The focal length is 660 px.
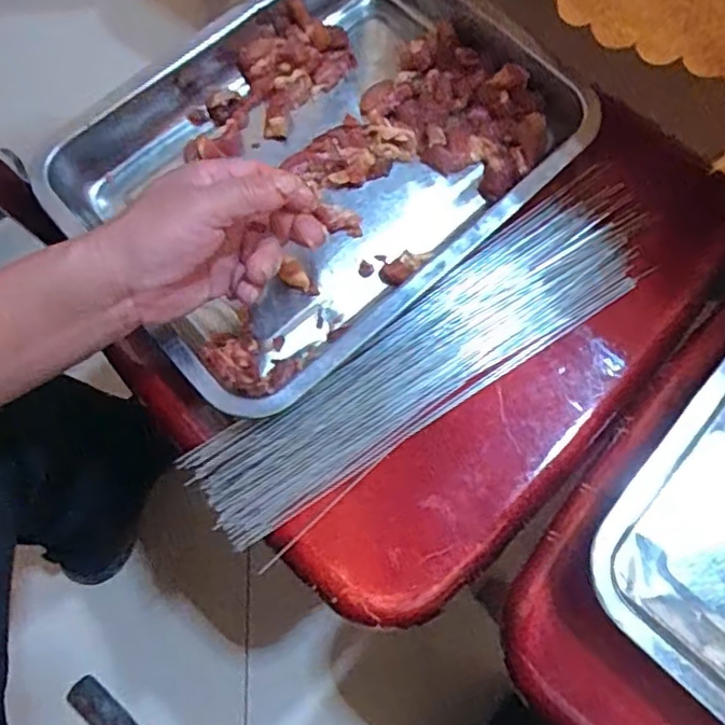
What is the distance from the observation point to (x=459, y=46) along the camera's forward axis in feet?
1.670

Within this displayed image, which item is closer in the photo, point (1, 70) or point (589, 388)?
point (589, 388)

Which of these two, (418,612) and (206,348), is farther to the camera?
(206,348)

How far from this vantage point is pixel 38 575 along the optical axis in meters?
0.798

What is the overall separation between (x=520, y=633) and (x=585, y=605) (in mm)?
45

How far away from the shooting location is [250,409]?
16.20 inches

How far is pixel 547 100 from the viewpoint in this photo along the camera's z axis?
0.485m

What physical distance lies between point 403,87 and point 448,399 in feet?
0.820

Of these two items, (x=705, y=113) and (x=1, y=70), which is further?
(x=1, y=70)

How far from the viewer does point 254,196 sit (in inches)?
14.15

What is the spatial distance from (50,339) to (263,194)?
0.448 feet

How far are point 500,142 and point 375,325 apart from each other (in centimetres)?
18.3

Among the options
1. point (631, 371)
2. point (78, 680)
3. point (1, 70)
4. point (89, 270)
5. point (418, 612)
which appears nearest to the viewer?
point (89, 270)

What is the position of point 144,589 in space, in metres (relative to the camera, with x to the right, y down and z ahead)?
(-0.261, 0.273, 0.811)

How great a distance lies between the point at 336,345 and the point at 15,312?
0.592 feet

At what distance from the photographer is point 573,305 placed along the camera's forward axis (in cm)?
46.3

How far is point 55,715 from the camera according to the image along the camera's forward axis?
77.3 centimetres

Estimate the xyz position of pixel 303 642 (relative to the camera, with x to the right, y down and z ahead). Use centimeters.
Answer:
(-7.0, 33.5, 80.3)

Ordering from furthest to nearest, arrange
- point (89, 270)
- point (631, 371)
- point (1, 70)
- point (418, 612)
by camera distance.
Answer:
point (1, 70)
point (631, 371)
point (418, 612)
point (89, 270)

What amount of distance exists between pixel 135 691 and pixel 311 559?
1.674 ft

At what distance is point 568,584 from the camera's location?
1.338ft

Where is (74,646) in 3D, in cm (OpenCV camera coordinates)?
(-33.6, 33.2, 79.2)

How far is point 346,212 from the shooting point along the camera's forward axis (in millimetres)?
472
